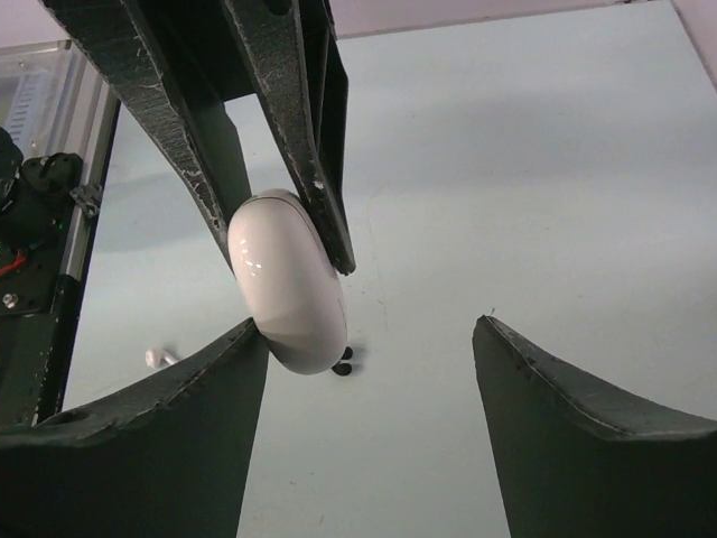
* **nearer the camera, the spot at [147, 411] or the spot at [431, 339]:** the spot at [147, 411]
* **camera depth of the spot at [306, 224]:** 0.13 metres
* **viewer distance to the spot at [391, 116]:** 0.56 metres
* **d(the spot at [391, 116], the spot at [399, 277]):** 0.21 metres
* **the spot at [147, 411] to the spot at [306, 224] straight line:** 0.07 metres
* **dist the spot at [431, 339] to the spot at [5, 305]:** 0.44 metres
